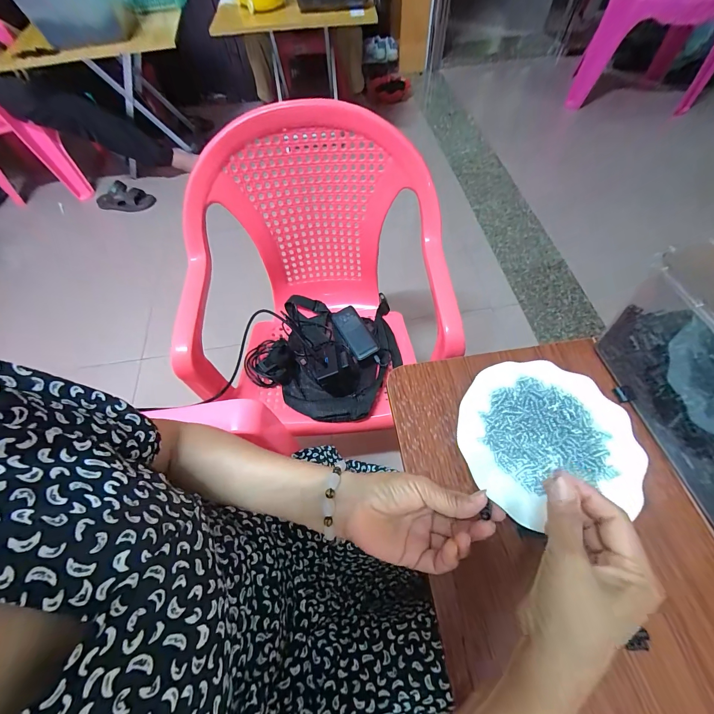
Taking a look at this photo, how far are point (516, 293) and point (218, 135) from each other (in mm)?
1002

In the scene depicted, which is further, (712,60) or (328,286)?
(712,60)

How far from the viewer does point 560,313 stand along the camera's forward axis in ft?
3.485

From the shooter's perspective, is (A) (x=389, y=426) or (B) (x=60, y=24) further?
(B) (x=60, y=24)

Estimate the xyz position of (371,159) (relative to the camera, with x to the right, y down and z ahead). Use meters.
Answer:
(0.025, -0.337, 0.543)

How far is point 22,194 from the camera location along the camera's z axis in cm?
127.1

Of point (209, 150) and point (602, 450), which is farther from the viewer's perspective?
point (209, 150)

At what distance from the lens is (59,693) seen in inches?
5.92

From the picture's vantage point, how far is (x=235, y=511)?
1.283 ft

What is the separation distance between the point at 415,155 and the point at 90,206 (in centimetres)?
150.2

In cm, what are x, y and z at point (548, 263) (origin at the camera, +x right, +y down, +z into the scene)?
(69.2, -33.7, 115.0)

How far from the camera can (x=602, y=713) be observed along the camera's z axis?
0.853ft

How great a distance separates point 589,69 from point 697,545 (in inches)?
77.95

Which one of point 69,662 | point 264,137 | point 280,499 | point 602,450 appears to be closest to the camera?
point 69,662

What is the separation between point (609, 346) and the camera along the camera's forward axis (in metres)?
0.387

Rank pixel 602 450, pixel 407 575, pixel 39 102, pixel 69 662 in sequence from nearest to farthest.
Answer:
pixel 69 662
pixel 602 450
pixel 407 575
pixel 39 102

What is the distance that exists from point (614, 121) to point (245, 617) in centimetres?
237.3

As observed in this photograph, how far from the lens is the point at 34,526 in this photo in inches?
6.50

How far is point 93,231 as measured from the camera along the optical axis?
1421mm

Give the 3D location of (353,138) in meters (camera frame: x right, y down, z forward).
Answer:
(-0.006, -0.363, 0.531)

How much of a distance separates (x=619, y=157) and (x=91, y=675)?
8.305ft

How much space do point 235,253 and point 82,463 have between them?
1.731ft

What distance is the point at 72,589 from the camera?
0.566 ft
